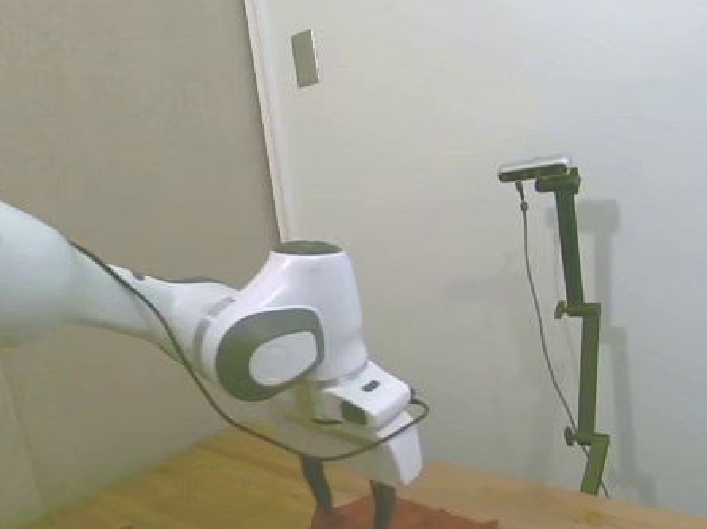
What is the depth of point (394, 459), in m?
0.630
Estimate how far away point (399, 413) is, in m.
0.641
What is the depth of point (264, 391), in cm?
57.0
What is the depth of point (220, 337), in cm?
55.3
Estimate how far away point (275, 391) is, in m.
0.578
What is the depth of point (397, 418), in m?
0.636
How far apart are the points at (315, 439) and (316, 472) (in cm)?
6.1
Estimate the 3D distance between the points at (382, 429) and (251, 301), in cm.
18.2
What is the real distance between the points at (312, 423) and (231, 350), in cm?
19.3
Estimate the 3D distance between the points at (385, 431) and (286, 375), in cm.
11.9
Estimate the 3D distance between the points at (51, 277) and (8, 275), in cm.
3.1
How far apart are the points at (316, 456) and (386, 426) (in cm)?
14.9
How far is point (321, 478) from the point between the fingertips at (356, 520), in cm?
6.6
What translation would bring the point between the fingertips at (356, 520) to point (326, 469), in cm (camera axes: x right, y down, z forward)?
-3.7, -6.2, 0.2
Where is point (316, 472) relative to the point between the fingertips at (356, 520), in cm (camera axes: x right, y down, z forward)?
-4.8, -5.9, -0.5
